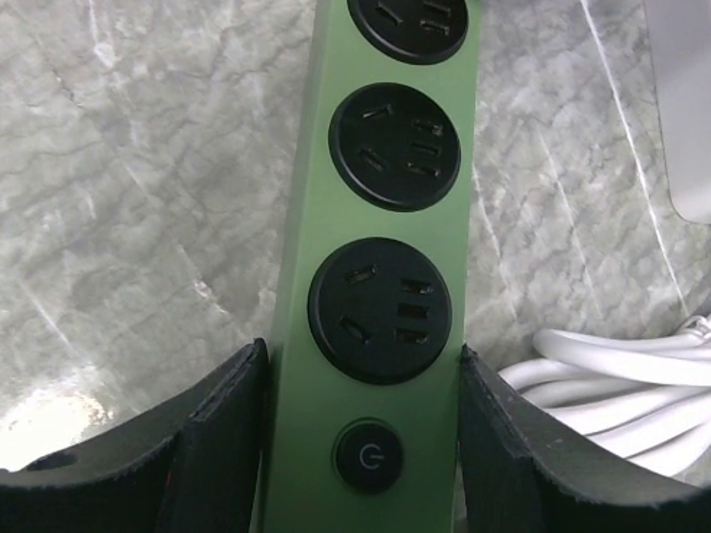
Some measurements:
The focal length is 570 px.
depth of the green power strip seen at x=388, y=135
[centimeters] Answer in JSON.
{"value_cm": 14.9}

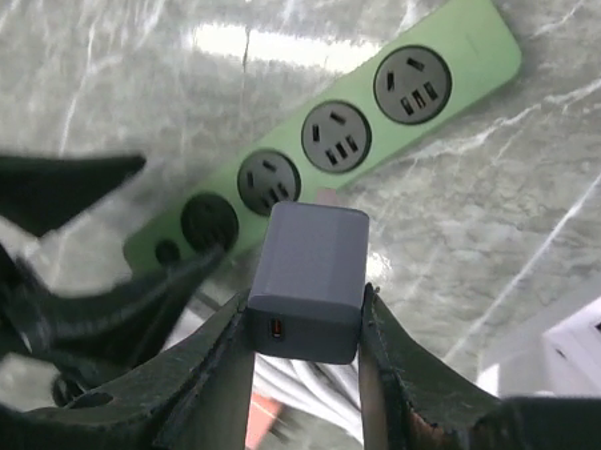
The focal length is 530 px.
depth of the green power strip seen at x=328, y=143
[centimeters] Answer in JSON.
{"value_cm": 26.4}

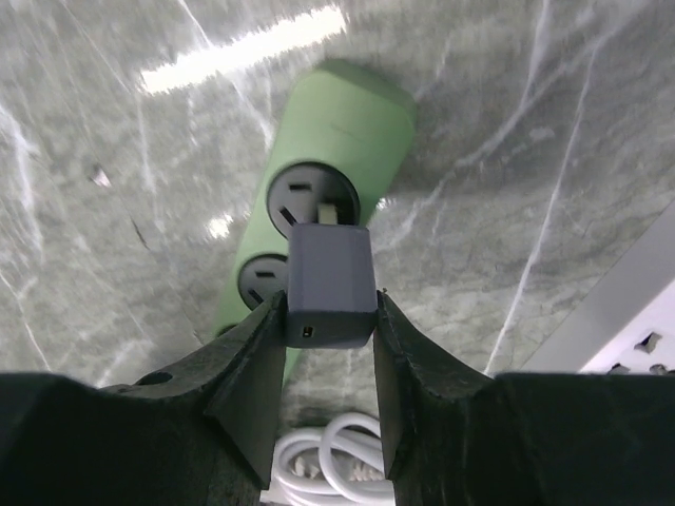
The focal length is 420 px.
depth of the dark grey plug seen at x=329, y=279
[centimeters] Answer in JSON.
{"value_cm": 13.2}

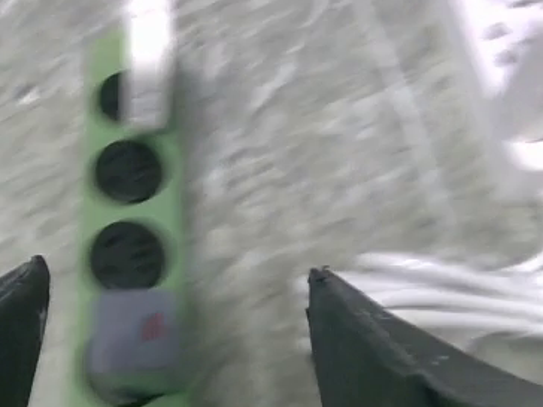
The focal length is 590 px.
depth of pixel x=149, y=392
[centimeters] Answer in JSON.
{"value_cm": 20.7}

